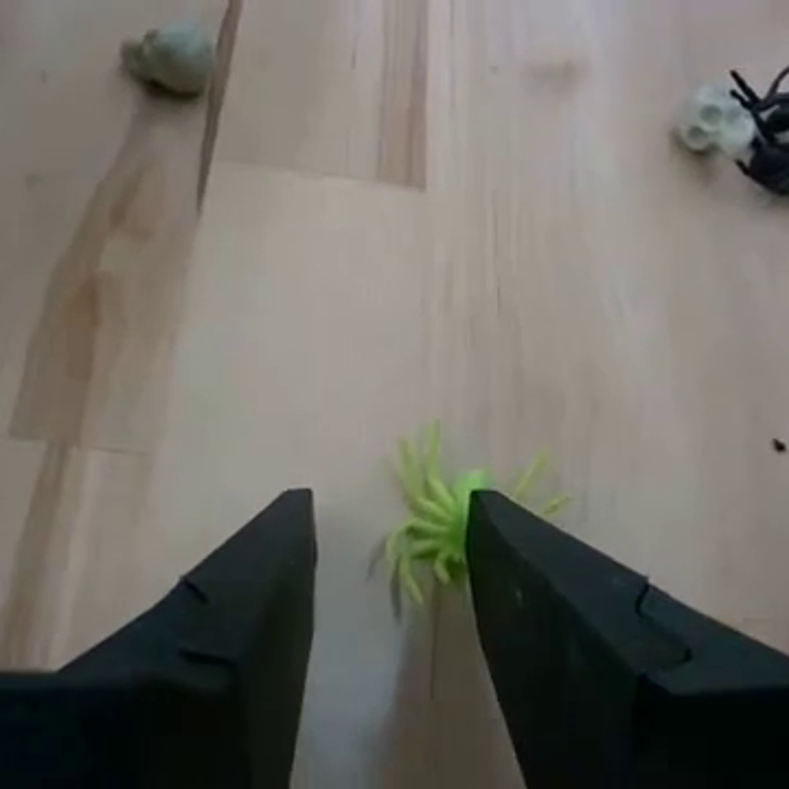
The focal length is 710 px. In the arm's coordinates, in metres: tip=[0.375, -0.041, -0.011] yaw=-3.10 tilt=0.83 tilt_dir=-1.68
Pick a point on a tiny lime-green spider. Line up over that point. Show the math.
Tiny lime-green spider: pixel (437, 520)
Going straight down, the gripper lands at: (394, 524)
Error right in the picture ≈ 0.006 m
Error up in the picture ≈ 0.001 m
Picture right, in the arm's axes = (cos(yaw), sin(yaw)) = (cos(-3.10), sin(-3.10)) = (-0.999, -0.042)
Picture up, in the arm's axes = (-sin(yaw), cos(yaw)) = (0.042, -0.999)
Move = error right * picture right + error up * picture up = 0.006 * (-0.999, -0.042) + 0.001 * (0.042, -0.999) = (-0.006, -0.001) m
Goal = tip + move = (0.375, -0.041) + (-0.006, -0.001) = (0.369, -0.042) m
Length of the move = sqrt((-0.006)^2 + (-0.001)^2) = 0.006 m
Lined up already (within 0.02 m)? 0.006 < 0.02, so yes
